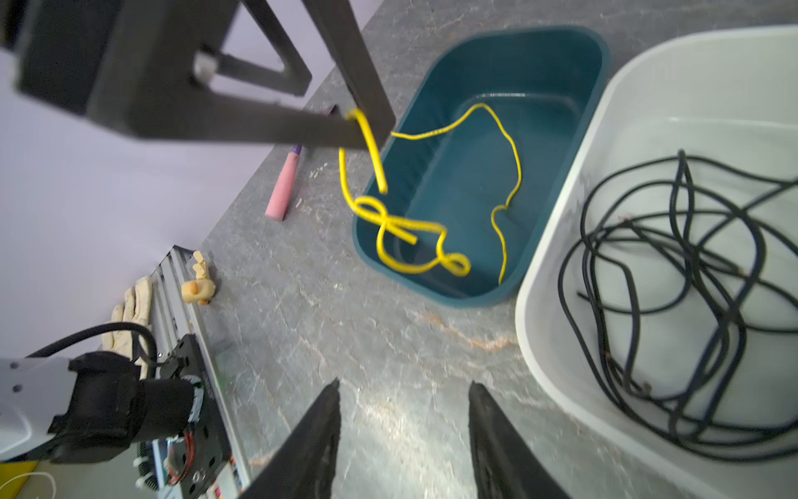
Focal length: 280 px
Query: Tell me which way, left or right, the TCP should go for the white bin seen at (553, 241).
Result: right
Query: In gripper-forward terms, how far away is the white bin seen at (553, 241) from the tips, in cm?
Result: 10.4
